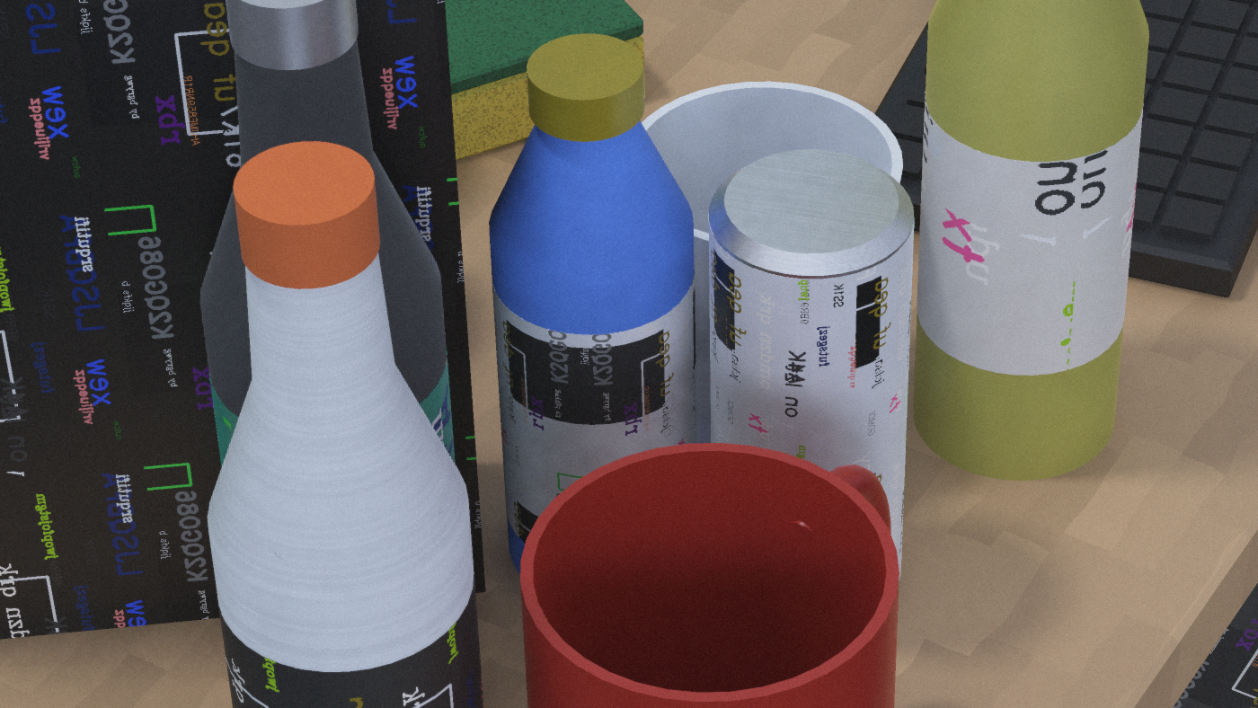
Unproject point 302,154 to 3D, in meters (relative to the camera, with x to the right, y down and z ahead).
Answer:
(-0.070, -0.043, 0.723)

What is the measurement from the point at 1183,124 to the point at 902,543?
0.685 ft

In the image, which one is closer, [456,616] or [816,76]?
[456,616]

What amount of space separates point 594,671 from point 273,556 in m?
0.08

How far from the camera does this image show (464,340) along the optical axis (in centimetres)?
89.2

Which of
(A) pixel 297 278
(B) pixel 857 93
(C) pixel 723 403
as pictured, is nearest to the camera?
(A) pixel 297 278

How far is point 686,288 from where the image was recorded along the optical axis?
2.936 feet

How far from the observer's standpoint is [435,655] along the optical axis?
775 millimetres

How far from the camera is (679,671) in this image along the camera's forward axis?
34.37 inches

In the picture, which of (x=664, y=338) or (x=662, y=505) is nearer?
(x=662, y=505)

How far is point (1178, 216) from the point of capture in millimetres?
1052

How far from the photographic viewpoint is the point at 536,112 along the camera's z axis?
862 millimetres

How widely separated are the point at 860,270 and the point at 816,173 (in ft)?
0.12

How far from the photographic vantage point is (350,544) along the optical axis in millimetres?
747

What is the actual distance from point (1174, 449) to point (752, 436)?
164mm

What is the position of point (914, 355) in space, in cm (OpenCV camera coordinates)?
(8.7, 0.0, 102.9)

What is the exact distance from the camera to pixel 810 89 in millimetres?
967
